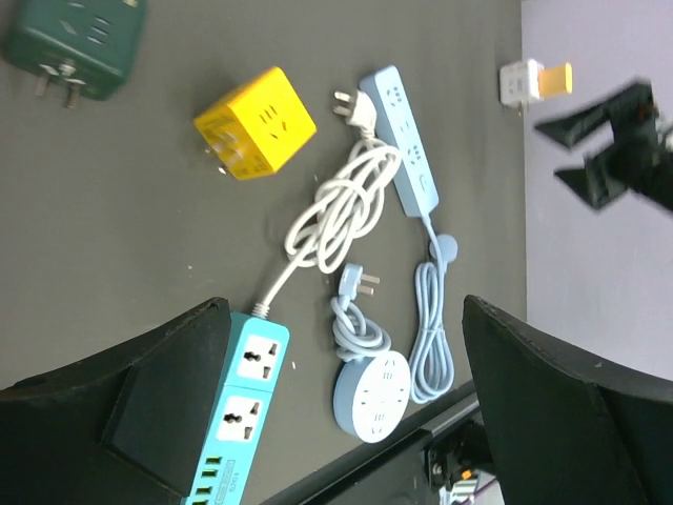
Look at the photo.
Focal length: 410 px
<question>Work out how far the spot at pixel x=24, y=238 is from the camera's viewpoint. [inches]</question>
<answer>9.9 inches</answer>
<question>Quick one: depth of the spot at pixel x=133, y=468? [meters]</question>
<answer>0.084 meters</answer>
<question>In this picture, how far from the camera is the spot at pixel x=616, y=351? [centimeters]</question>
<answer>73.0 centimeters</answer>
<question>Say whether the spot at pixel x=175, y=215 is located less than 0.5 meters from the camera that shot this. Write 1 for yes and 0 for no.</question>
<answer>1</answer>
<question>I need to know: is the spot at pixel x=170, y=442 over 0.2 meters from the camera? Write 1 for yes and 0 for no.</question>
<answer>0</answer>
